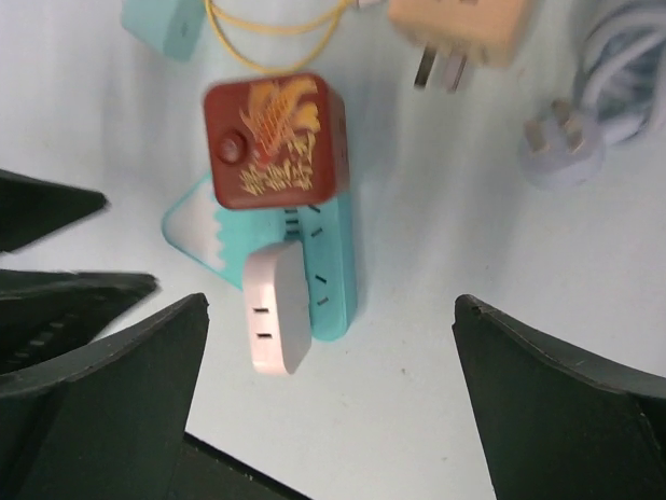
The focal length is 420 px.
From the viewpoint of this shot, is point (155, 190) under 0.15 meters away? Nope
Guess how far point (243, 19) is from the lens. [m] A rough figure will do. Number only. 0.27
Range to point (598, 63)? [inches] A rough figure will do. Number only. 7
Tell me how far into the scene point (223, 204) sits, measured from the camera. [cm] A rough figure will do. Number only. 19
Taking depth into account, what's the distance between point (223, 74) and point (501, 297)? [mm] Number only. 230
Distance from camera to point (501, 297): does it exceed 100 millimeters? Yep
